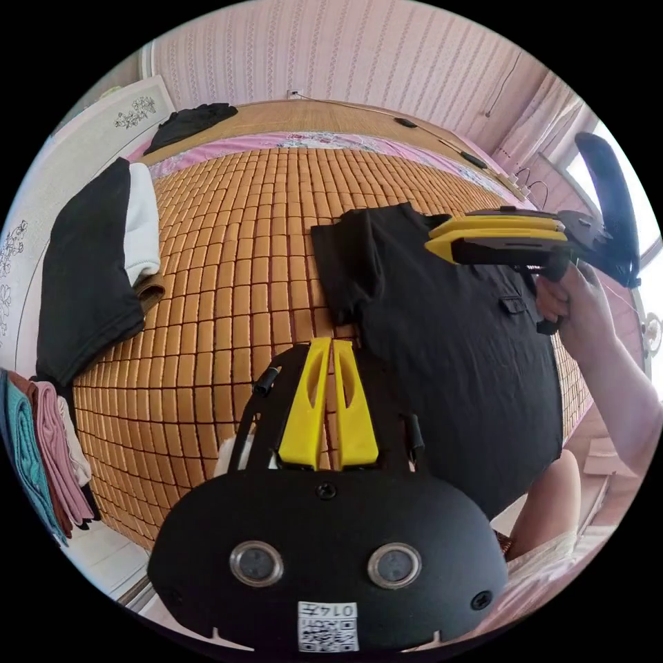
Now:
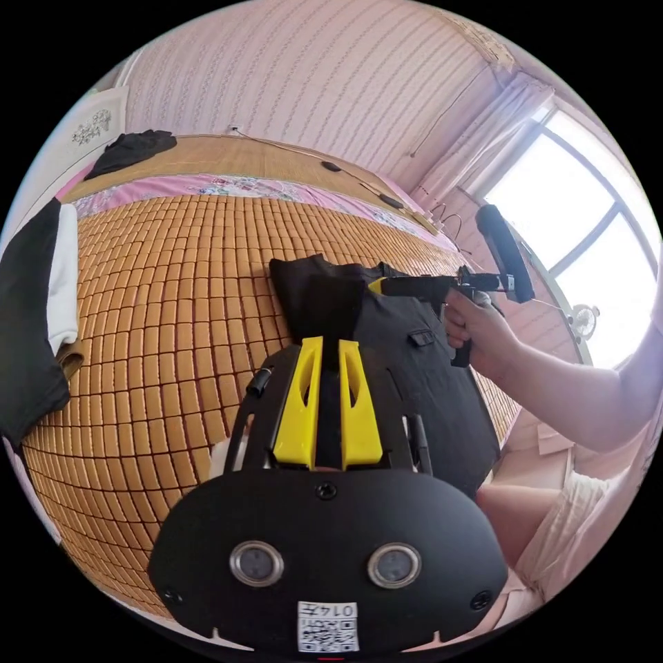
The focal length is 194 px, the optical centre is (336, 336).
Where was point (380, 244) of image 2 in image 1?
[469, 200]
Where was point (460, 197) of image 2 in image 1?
[543, 164]
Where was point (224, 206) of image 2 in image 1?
[305, 156]
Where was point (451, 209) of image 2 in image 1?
[536, 175]
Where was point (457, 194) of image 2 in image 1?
[539, 160]
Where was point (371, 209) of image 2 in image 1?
[455, 165]
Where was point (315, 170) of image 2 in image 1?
[391, 126]
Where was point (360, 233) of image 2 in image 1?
[449, 187]
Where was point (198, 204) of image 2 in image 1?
[278, 155]
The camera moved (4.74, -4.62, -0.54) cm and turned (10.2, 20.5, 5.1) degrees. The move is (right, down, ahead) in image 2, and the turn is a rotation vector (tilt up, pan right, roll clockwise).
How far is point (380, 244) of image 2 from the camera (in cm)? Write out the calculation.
In image 1: (469, 200)
Lens distortion: too large to triangulate
Depth by eye ≈ 70.7 cm
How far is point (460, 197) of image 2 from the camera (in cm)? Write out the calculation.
In image 1: (543, 164)
Lens distortion: too large to triangulate
Depth by eye ≈ 170.8 cm
